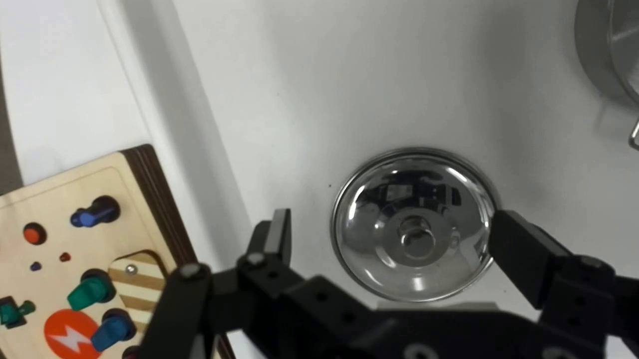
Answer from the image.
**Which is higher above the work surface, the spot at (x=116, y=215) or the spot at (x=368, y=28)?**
The spot at (x=116, y=215) is higher.

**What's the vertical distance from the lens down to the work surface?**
The camera is at 20.2 centimeters.

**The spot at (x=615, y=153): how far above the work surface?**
It's 0.0 centimeters up.

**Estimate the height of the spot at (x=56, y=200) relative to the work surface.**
It's 2.1 centimeters up.

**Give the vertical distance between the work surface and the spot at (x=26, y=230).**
It's 2.3 centimeters up.

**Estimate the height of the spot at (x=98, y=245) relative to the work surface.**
It's 2.0 centimeters up.

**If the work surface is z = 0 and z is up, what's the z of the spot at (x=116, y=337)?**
It's 3.0 centimeters up.

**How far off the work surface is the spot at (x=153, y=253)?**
It's 2.1 centimeters up.

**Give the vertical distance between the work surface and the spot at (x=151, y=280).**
It's 2.5 centimeters up.

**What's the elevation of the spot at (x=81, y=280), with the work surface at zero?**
It's 2.3 centimeters up.

